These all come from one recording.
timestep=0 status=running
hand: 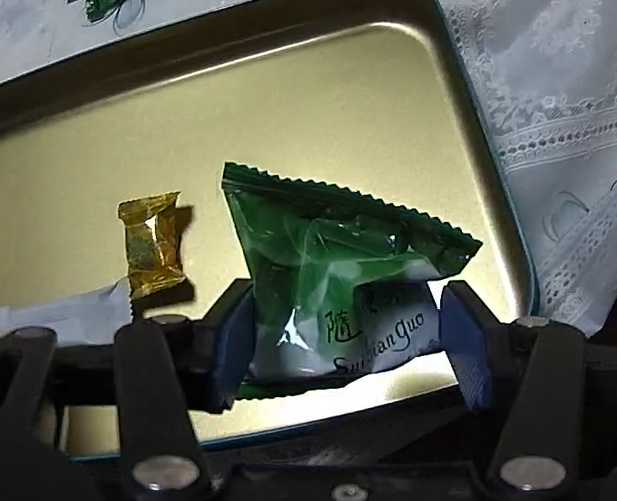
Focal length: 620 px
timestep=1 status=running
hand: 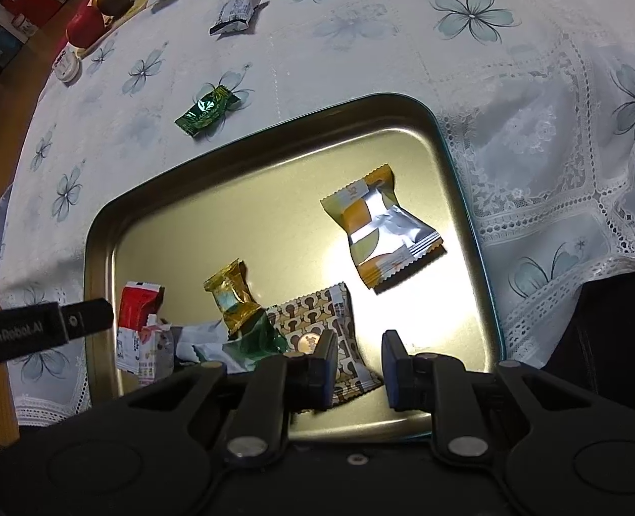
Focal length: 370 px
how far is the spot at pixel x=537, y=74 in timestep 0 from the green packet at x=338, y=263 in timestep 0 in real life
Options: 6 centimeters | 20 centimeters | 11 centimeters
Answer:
20 centimeters
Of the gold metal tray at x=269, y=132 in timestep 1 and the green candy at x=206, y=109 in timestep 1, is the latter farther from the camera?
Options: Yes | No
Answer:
Yes
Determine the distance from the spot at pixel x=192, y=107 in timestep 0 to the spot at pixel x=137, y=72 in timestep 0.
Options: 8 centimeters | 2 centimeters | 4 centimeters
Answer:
4 centimeters
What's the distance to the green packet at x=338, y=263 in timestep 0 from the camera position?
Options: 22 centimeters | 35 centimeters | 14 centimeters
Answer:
14 centimeters
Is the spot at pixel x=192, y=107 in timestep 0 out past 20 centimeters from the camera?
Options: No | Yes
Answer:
Yes
